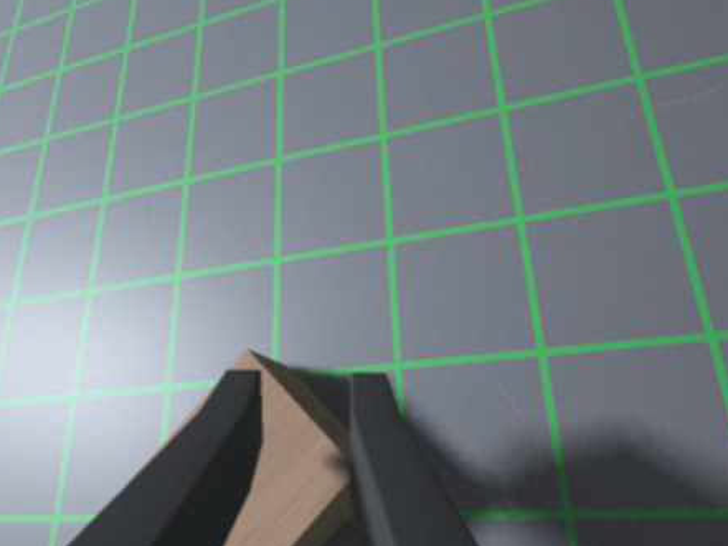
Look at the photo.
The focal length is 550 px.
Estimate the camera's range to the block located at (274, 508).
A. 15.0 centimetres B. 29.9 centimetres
A.
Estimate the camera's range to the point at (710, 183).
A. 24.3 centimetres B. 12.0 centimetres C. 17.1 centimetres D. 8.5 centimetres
C.
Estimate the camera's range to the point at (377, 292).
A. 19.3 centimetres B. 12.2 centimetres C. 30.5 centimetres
A.
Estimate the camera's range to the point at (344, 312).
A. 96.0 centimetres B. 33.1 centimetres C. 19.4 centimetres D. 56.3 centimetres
C.
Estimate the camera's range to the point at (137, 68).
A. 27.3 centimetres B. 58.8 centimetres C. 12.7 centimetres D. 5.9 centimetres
A.
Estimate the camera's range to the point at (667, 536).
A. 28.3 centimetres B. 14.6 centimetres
B.
